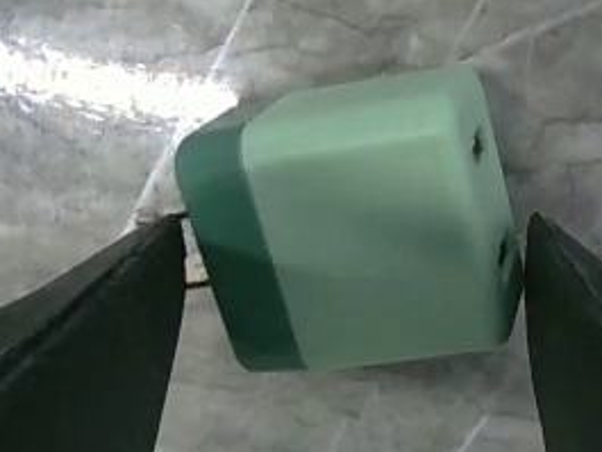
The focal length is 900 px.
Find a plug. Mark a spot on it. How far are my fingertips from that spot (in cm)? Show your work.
Where the fingertips would meet: pixel (348, 242), depth ≈ 14.9 cm
Plug: pixel (369, 223), depth ≈ 12.9 cm
Ahead = object depth - fingertip depth = 12.9 - 14.9 = -2.0 cm
Right of the fingertips ≈ 0.4 cm
Down from the fingertips ≈ -0.5 cm
Distance = √(ahead² + right² + down²) = √((-2.0)² + 0.4² + (-0.5)²) = 2.1 cm
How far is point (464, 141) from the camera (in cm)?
12.6
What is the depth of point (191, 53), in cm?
15.5
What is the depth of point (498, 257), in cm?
13.5
